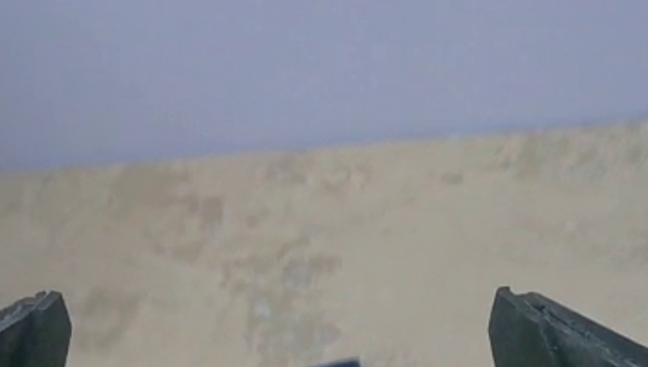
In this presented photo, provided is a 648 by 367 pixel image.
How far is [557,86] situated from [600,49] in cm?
5.9

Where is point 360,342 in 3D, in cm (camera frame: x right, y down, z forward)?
(3.1, 13.8, 69.0)

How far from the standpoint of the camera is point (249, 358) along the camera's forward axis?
71.0 centimetres

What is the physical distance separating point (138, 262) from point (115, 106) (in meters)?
0.210

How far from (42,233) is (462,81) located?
1.752ft

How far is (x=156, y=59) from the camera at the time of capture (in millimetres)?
877

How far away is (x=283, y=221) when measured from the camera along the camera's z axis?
83.4cm

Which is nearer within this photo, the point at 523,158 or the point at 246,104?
the point at 523,158

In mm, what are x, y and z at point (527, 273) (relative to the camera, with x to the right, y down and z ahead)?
(177, 77, 693)

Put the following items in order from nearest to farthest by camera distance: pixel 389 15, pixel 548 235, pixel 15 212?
pixel 548 235 < pixel 389 15 < pixel 15 212

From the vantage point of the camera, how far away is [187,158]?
97.0cm

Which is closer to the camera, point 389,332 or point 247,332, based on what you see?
point 389,332

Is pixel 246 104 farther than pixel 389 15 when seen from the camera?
Yes

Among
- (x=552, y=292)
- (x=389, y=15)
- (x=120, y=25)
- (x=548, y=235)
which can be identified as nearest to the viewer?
(x=552, y=292)

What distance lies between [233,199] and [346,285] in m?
0.204

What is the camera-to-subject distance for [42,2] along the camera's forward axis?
85.9 cm

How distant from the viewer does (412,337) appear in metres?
0.678

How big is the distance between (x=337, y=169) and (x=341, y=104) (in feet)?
0.236

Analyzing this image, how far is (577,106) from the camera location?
2.610 ft

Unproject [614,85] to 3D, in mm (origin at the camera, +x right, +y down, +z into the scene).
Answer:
(284, -97, 767)

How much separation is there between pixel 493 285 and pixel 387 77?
0.827 feet

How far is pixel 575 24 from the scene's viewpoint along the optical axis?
73.0 cm

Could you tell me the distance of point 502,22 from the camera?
74.7cm
